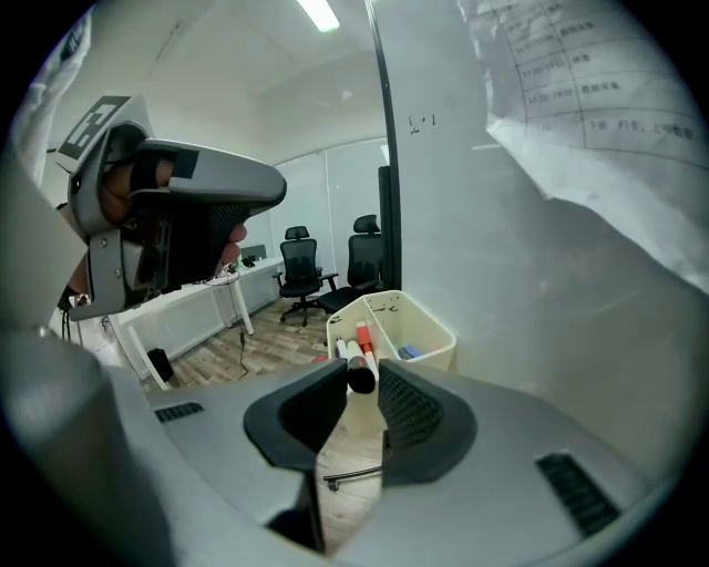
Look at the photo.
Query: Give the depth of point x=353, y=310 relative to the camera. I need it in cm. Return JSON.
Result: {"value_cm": 22}
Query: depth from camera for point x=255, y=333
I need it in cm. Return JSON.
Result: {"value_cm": 182}
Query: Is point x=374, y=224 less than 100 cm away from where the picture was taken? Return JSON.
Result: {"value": false}
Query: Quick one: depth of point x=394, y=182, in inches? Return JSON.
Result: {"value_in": 8}
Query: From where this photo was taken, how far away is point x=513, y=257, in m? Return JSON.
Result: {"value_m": 0.07}
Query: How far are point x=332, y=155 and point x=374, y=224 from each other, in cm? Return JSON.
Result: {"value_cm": 139}
